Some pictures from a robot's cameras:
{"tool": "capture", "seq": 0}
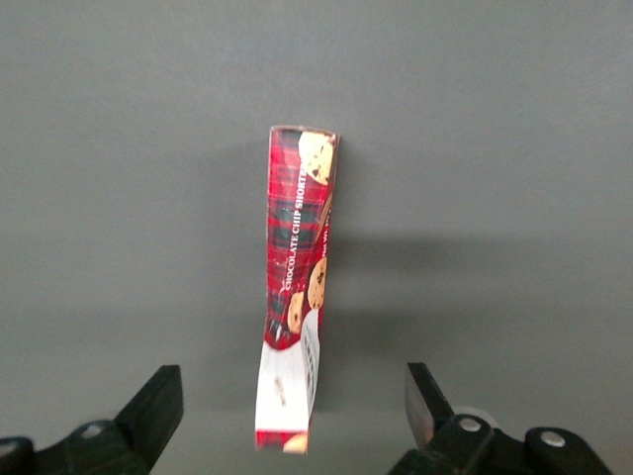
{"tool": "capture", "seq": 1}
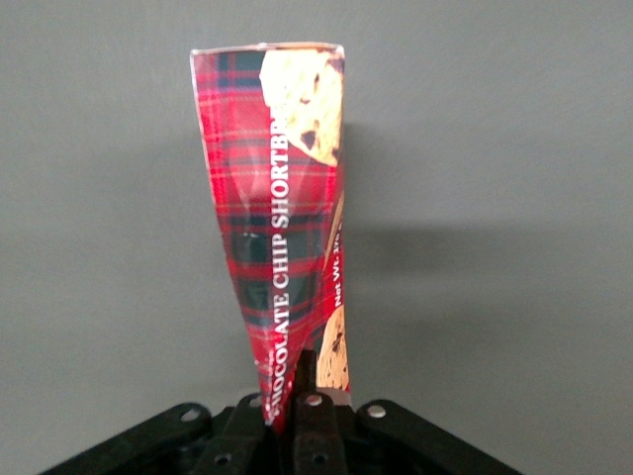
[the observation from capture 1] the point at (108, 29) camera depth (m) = 0.220
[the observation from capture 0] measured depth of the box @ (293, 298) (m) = 0.255
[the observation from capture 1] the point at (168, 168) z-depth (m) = 0.238
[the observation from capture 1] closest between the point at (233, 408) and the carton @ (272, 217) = carton @ (272, 217)
